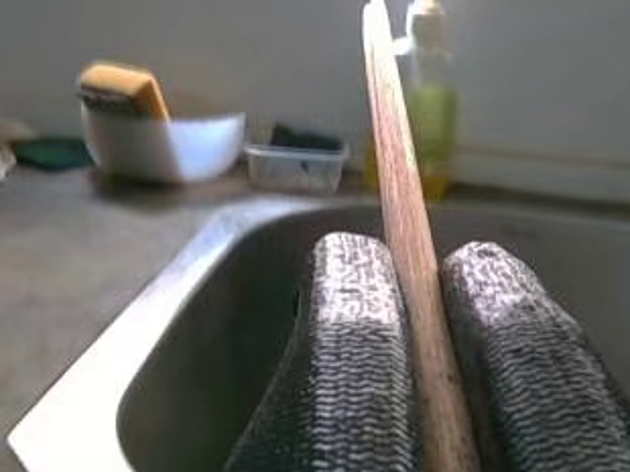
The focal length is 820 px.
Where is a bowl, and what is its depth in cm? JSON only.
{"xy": [149, 149], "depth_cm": 62.6}
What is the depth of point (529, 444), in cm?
6.5
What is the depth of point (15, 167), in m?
0.667
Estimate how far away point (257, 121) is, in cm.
73.5
